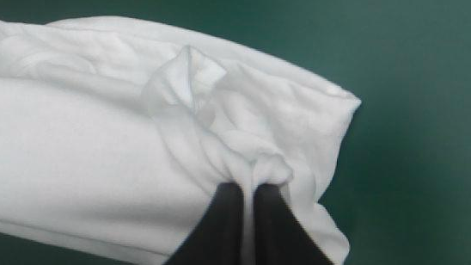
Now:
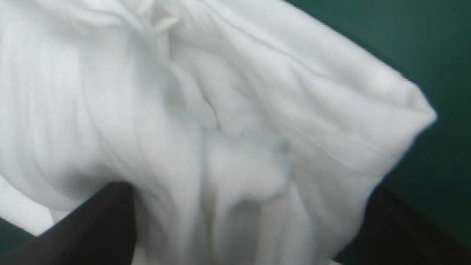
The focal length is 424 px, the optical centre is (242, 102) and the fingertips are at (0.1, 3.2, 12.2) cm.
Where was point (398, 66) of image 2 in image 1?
[338, 83]
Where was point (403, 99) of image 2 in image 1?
[344, 95]
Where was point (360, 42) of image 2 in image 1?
[320, 73]
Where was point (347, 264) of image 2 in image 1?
[325, 205]
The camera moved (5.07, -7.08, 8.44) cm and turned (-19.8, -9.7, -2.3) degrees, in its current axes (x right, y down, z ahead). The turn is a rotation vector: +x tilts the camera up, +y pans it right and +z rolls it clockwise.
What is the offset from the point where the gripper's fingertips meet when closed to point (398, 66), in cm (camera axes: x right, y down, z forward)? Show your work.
Same point in image 1: (338, 83)
Lens distortion: small
Corrected for the turn = (338, 83) rotated by (19.8, 9.7, 2.3) degrees = (433, -72)
Parallax in y = -72 - 66 = -138 px
Pixels from centre = -72 - 102 = -174 px
Depth = (focal length · move down - pixels from centre · move ahead) / parallax = (424 · (-7.08) - (-174) · 8.44) / (-138) = (-3001.92 - (-1468.56)) / (-138) = -1533.36 / (-138) = 11.1 cm
Right of the camera = (x - centre x) · depth / focal length = (398 - 242) · 11.1 / 424 = 4.1 cm
Down from the camera = (y - centre y) · depth / focal length = (66 - 102) · 11.1 / 424 = -0.9 cm
Offset = (right, down, depth) - fingertips = (4.1, -0.9, 11.1) - (0.1, 3.2, 12.2) = (4.0, -4.1, -1.1) cm
Would closing now pinch that exact spot? no
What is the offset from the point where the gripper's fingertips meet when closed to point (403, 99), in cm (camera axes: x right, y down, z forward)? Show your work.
Same point in image 1: (344, 95)
Lens distortion: small
Corrected for the turn = (344, 95) rotated by (19.8, 9.7, 2.3) degrees = (438, -58)
Parallax in y = -58 - 99 = -157 px
Pixels from centre = -58 - 102 = -160 px
Depth = (focal length · move down - pixels from centre · move ahead) / parallax = (424 · (-7.08) - (-160) · 8.44) / (-157) = (-3001.92 - (-1350.4)) / (-157) = -1651.52 / (-157) = 10.5 cm
Right of the camera = (x - centre x) · depth / focal length = (403 - 242) · 10.5 / 424 = 4.0 cm
Down from the camera = (y - centre y) · depth / focal length = (99 - 102) · 10.5 / 424 = -0.1 cm
Offset = (right, down, depth) - fingertips = (4.0, -0.1, 10.5) - (0.1, 3.2, 12.2) = (3.9, -3.3, -1.7) cm
Would closing now pinch that exact spot? no
